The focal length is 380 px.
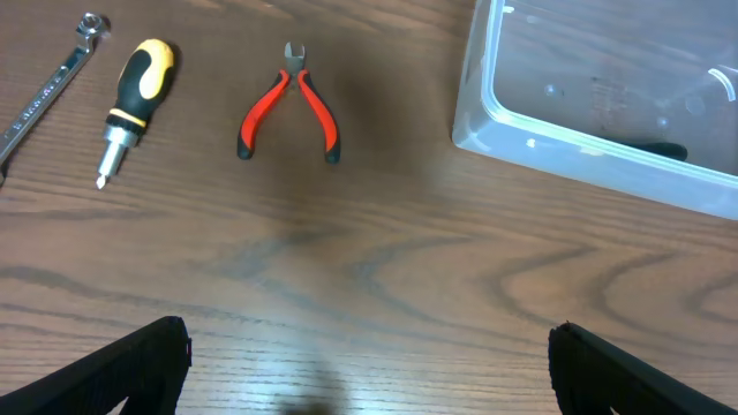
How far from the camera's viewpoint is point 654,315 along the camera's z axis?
33.1cm

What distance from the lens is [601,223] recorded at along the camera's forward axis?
33.7 centimetres

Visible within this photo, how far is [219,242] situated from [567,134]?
0.264 meters

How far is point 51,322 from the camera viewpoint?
0.869 ft

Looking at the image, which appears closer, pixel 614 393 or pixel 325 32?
pixel 614 393

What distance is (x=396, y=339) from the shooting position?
0.296 m

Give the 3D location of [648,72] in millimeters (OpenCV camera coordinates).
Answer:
(274, -135, 367)

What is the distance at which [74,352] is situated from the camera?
0.866 ft

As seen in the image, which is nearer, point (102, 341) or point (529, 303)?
point (102, 341)

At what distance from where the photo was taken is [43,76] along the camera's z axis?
29.1 centimetres

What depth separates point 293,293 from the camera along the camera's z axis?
0.955 ft

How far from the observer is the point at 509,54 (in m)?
0.348

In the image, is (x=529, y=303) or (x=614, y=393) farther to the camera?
(x=529, y=303)

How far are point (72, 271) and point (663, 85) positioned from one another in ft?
1.786

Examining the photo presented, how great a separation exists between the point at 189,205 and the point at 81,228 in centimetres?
7.9

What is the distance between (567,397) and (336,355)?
226 millimetres

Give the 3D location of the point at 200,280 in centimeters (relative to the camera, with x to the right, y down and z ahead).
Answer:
(-13.0, 5.5, 28.3)

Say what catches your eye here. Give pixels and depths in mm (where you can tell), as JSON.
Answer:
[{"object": "yellow-handled screwdriver", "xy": [132, 98], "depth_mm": 273}, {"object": "clear container", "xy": [577, 150]}, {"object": "wrench", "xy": [52, 85], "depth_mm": 285}]
